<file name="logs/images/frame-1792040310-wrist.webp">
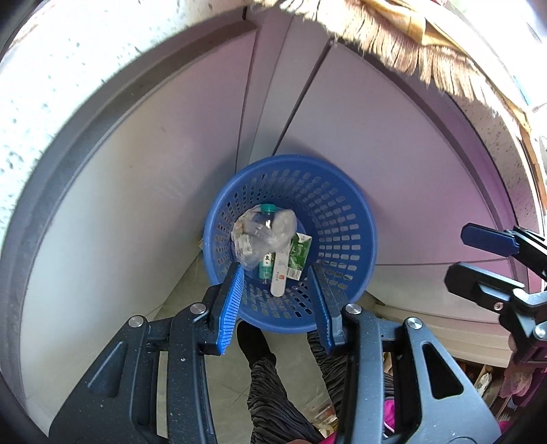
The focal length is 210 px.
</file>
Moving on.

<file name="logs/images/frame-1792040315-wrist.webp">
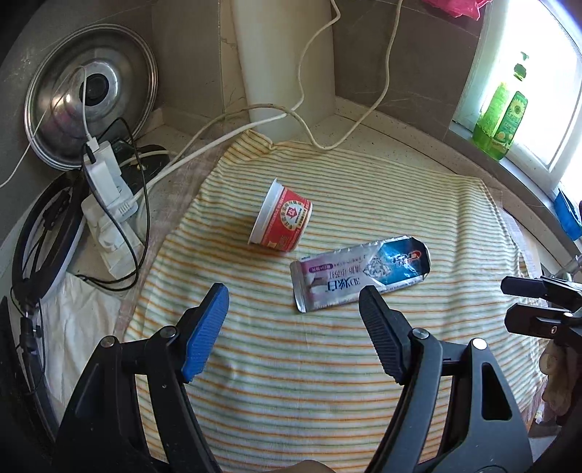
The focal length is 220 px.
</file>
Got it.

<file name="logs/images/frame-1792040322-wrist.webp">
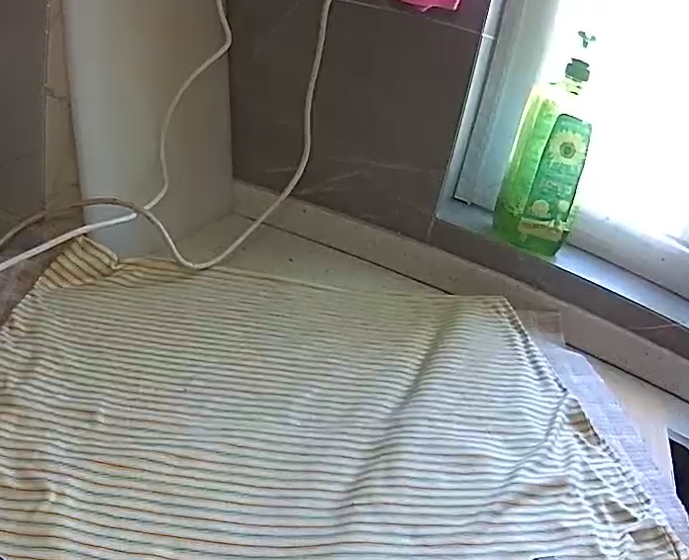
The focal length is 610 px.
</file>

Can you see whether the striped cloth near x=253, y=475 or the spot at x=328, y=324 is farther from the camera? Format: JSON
{"value": "spot at x=328, y=324"}
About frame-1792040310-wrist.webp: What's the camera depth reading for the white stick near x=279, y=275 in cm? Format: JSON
{"value_cm": 39.1}
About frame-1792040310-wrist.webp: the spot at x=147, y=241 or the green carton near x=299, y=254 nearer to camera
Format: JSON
{"value": "spot at x=147, y=241"}
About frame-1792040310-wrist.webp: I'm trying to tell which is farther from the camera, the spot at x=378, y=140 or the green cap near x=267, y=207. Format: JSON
{"value": "green cap near x=267, y=207"}
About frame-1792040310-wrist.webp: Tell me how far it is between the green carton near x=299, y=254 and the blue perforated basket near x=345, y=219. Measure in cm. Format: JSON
{"value_cm": 13.6}
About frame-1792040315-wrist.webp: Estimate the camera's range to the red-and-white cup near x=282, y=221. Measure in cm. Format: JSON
{"value_cm": 19.0}
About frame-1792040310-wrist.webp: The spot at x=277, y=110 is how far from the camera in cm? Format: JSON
{"value_cm": 26.3}
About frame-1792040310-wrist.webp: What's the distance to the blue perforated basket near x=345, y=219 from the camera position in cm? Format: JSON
{"value_cm": 32.7}
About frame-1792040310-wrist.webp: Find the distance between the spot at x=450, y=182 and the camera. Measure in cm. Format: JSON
{"value_cm": 15.7}
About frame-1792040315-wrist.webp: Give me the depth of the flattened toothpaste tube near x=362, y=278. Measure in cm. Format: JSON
{"value_cm": 20.1}
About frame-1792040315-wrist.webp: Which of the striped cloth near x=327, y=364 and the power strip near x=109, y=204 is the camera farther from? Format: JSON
{"value": "power strip"}
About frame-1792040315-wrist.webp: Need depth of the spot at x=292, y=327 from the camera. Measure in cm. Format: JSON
{"value_cm": 18.0}
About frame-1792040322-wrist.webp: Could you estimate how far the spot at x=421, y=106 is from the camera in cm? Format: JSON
{"value_cm": 70.2}
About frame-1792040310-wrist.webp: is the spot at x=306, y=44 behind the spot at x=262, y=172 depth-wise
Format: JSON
{"value": false}
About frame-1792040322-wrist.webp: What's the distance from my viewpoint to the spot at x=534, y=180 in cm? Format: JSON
{"value_cm": 68.1}
